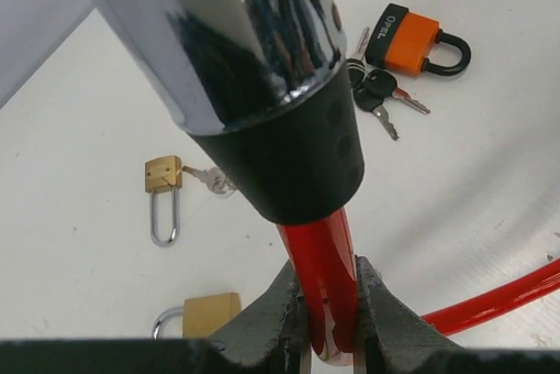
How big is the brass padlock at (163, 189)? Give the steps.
True span ≈ 7.2 cm
Edge pixels: (163, 157), (163, 245)
Span in pixels = 245 - 157 = 88 px
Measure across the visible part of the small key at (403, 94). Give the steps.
True span ≈ 5.1 cm
Edge pixels: (367, 76), (427, 106)
Span in pixels = √((427 - 367)² + (106 - 76)²) = 67 px
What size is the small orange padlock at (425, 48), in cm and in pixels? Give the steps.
True span ≈ 7.3 cm
Edge pixels: (373, 31), (469, 63)
Span in pixels = √((469 - 373)² + (63 - 31)²) = 101 px
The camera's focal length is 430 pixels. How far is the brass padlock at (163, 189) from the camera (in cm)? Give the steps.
Depth = focal length · true span / span in pixels = 430 · 7.2 / 88 = 35.2 cm
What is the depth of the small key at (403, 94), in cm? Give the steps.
Depth = focal length · true span / span in pixels = 430 · 5.1 / 67 = 32.7 cm
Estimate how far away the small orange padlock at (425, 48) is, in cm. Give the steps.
Depth = focal length · true span / span in pixels = 430 · 7.3 / 101 = 31.1 cm
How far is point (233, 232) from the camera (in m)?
0.333
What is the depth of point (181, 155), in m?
0.362
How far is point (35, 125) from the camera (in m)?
0.416
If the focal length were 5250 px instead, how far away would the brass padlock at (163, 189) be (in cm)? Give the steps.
Depth = focal length · true span / span in pixels = 5250 · 7.2 / 88 = 429.5 cm
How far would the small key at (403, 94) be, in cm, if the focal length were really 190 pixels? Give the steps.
Depth = focal length · true span / span in pixels = 190 · 5.1 / 67 = 14.5 cm
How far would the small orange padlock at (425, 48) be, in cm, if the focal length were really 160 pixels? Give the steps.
Depth = focal length · true span / span in pixels = 160 · 7.3 / 101 = 11.6 cm
